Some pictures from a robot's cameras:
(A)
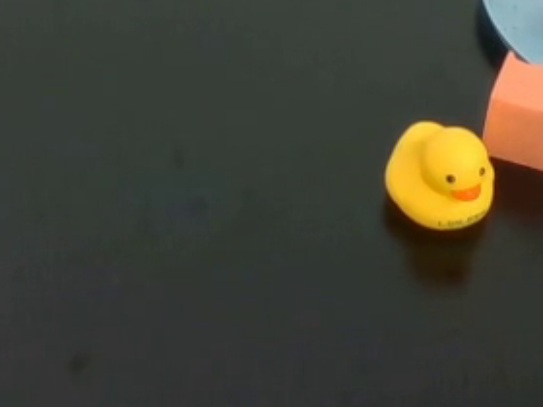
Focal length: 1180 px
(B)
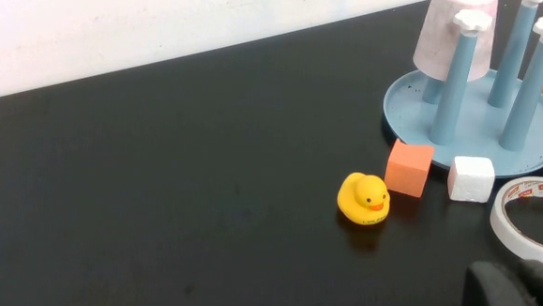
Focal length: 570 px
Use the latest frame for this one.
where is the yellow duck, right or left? right
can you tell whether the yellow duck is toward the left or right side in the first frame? right
